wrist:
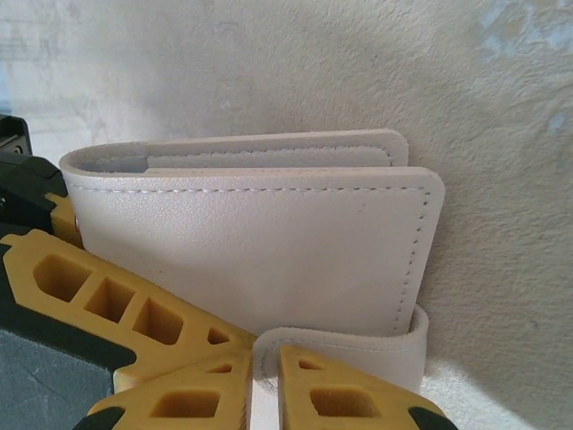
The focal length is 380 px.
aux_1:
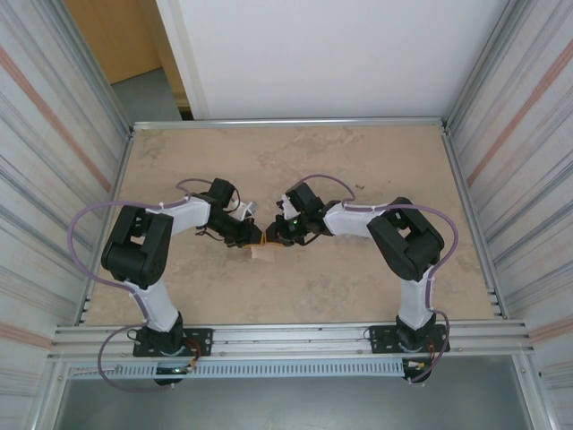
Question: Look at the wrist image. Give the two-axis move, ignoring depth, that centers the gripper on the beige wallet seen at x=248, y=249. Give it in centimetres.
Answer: left: 0 cm; up: 3 cm

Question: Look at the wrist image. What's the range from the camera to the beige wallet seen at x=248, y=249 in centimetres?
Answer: 8 cm

